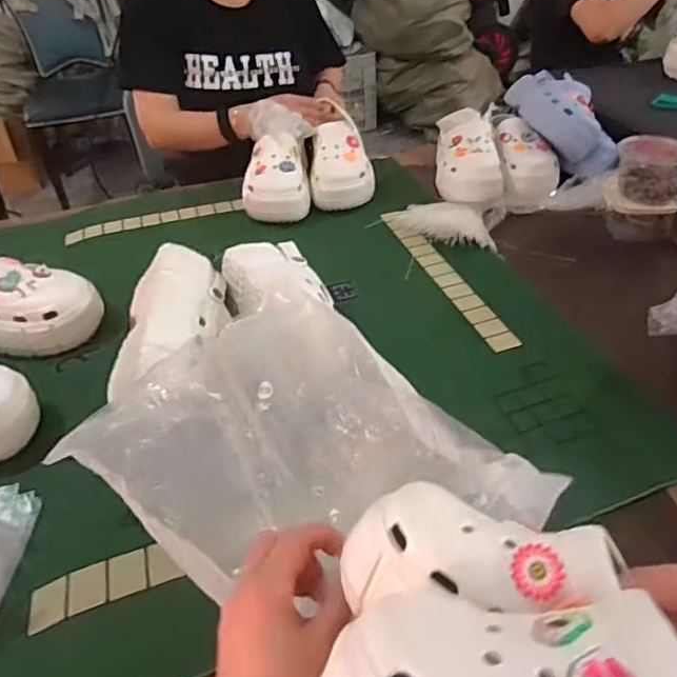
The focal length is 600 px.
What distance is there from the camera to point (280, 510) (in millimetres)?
484

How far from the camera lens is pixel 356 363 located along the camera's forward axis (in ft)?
1.86

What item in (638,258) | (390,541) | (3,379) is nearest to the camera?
(390,541)

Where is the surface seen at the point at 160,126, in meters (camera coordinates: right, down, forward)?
(-0.362, -0.438, 1.225)

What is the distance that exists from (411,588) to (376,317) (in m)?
0.52

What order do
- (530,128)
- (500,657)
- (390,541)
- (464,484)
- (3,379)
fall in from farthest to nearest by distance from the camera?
(530,128)
(3,379)
(464,484)
(390,541)
(500,657)

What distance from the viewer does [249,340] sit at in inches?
23.98

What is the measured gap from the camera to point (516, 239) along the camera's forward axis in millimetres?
1068

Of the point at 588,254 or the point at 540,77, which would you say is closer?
the point at 588,254

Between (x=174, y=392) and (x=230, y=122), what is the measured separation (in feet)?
2.59

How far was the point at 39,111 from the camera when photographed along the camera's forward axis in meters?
2.48

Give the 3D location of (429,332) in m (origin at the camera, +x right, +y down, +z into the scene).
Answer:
(0.124, -0.011, 0.798)

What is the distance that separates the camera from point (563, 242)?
40.29 inches

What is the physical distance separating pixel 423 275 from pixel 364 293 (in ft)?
0.32

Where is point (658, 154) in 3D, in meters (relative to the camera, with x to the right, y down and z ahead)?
(0.544, -0.312, 0.937)

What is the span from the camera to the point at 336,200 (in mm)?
1079

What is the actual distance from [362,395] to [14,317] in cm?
49.2

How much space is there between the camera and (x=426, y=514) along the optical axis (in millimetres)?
358

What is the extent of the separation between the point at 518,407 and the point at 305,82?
0.99 meters

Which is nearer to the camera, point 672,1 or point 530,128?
point 530,128

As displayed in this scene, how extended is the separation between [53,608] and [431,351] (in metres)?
0.46

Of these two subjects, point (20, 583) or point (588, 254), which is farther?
point (588, 254)

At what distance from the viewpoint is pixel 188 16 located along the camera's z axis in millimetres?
1295
